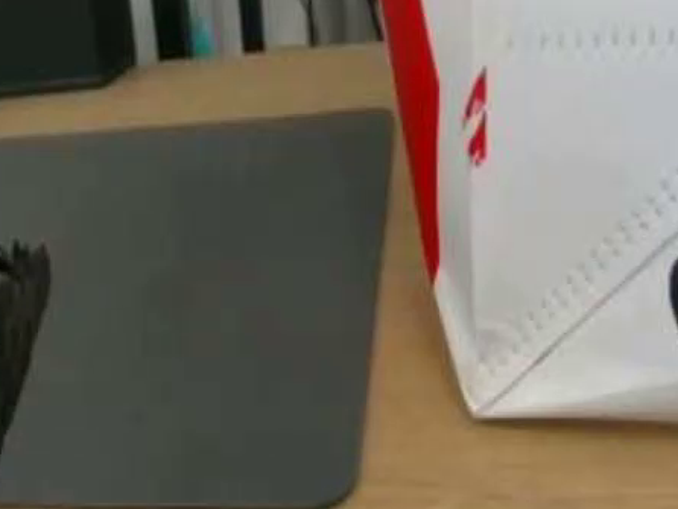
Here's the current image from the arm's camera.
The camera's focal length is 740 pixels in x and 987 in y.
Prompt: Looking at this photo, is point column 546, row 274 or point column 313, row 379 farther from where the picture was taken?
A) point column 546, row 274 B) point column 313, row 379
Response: B

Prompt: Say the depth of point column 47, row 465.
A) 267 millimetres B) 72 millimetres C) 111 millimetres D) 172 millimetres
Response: A

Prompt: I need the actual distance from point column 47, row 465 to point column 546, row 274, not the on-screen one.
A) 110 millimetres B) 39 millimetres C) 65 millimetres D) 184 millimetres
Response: D

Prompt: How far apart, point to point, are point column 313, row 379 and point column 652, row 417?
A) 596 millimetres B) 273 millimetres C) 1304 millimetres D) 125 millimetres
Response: D

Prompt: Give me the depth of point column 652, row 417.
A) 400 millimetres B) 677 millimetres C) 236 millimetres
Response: C

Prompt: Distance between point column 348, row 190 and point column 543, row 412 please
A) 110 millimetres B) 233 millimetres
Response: B

